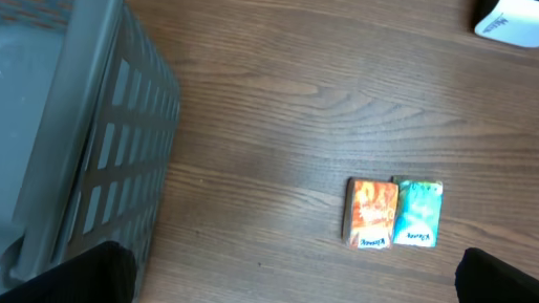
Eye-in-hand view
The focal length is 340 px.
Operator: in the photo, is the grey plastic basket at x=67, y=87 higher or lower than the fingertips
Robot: higher
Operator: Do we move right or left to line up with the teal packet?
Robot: right
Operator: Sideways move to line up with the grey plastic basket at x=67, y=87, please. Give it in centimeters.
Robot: left by 7.6 cm
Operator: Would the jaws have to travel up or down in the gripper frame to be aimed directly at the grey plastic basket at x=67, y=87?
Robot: up
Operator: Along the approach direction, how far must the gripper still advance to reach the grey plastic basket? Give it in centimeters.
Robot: ~4.1 cm
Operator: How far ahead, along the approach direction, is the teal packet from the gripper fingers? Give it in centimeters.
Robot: ~23.8 cm
